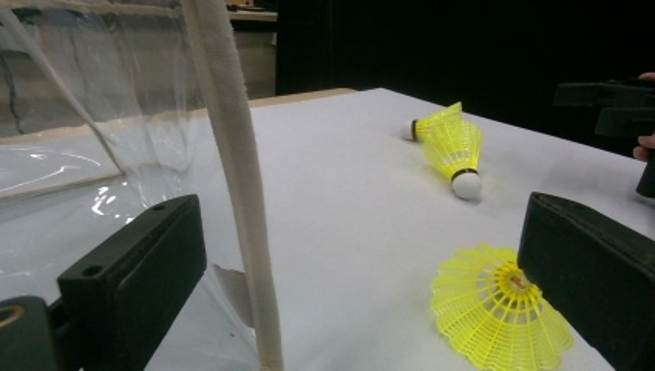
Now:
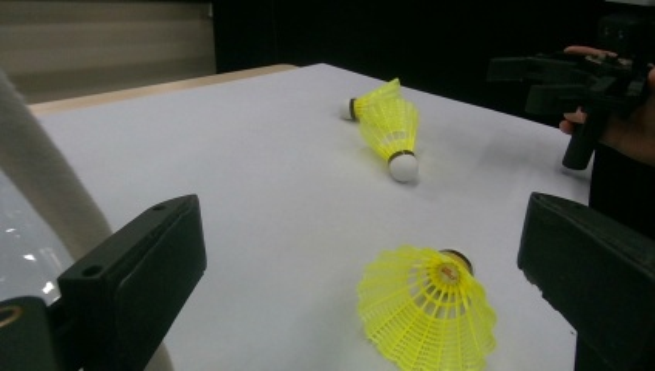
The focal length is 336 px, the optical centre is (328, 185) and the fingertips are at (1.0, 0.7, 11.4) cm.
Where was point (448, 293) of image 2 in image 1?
[518, 300]
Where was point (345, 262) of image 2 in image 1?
[413, 265]
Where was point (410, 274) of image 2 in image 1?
[480, 277]
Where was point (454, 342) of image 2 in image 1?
[526, 344]
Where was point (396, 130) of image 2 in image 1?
[460, 149]
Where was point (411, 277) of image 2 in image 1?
[481, 281]
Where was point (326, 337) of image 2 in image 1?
[400, 328]
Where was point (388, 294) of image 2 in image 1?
[460, 293]
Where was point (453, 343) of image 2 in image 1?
[525, 346]
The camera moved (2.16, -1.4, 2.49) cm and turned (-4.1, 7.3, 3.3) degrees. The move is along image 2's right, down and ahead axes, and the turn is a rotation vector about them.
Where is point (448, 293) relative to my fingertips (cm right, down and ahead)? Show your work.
In image 1: (518, 300)
Lens distortion: small
With the camera's turn undone = (518, 300) rotated by (4.1, -7.3, -3.3) degrees = (467, 259)
Disparity in y = 259 - 293 = -34 px
Pixels from centre = 259 - 185 = 74 px
Depth = (focal length × move down - pixels from centre × move ahead) / disparity = (336 × (-1.4) - 74 × 2.49) / (-34) = (-470.4 - 184.26) / (-34) = -654.66 / (-34) = 19.3 cm
Right of the camera = (x - centre x) × depth / focal length = (448 - 328) × 19.3 / 336 = 6.9 cm
Down from the camera = (y - centre y) × depth / focal length = (293 - 185) × 19.3 / 336 = 6.2 cm
From the fingertips = (right, down, depth) - fingertips = (6.9, 6.2, 19.3) - (1.0, 0.7, 11.4) = (5.9, 5.5, 7.9) cm
Between the fingers? no
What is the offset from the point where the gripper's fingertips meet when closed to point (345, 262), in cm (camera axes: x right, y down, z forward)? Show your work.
In image 1: (413, 265)
Lens distortion: small
With the camera's turn undone = (413, 265) rotated by (4.1, -7.3, -3.3) degrees = (371, 235)
Disparity in y = 235 - 262 = -27 px
Pixels from centre = 235 - 185 = 50 px
Depth = (focal length × move down - pixels from centre × move ahead) / disparity = (336 × (-1.4) - 50 × 2.49) / (-27) = (-470.4 - 124.5) / (-27) = -594.9 / (-27) = 22.0 cm
Right of the camera = (x - centre x) × depth / focal length = (345 - 328) × 22.0 / 336 = 1.1 cm
Down from the camera = (y - centre y) × depth / focal length = (262 - 185) × 22.0 / 336 = 5.0 cm
From the fingertips = (right, down, depth) - fingertips = (1.1, 5.0, 22.0) - (1.0, 0.7, 11.4) = (0.1, 4.3, 10.6) cm
Between the fingers? no
